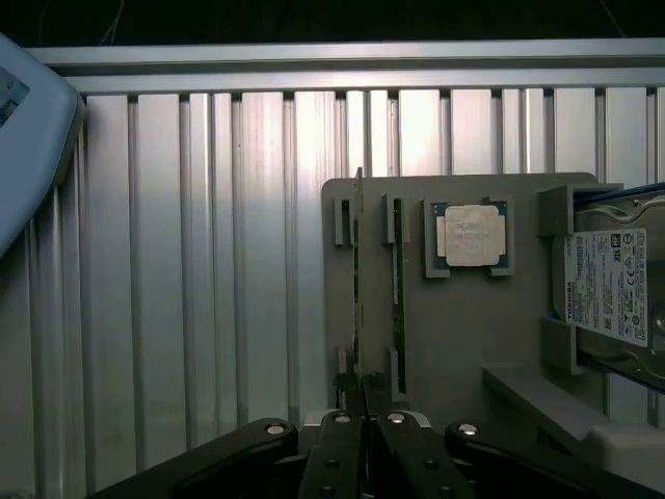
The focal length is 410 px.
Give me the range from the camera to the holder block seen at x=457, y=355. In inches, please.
Around 12.0 in.
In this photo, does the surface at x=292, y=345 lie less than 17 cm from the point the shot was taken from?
No.
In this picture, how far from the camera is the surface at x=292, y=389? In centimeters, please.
Around 31.3 cm.
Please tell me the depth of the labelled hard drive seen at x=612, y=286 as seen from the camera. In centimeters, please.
Around 23.2 cm.
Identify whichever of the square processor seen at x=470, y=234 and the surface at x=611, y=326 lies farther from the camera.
The square processor seen at x=470, y=234.
